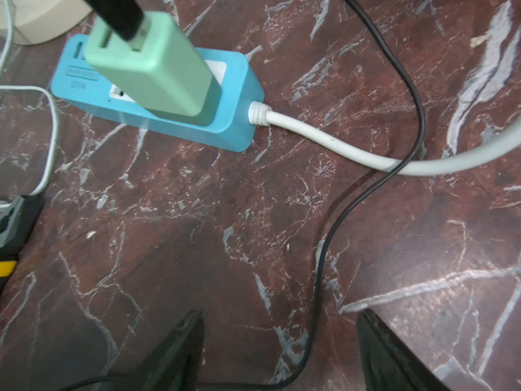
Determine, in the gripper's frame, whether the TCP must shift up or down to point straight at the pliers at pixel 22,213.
down
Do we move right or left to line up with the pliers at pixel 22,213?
left
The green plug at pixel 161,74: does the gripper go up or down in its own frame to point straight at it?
up
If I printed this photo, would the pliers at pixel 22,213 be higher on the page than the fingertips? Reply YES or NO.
YES
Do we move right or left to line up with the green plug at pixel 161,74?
left
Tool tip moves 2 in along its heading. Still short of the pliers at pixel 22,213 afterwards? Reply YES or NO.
YES
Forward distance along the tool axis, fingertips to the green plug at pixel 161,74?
around 2.5 in
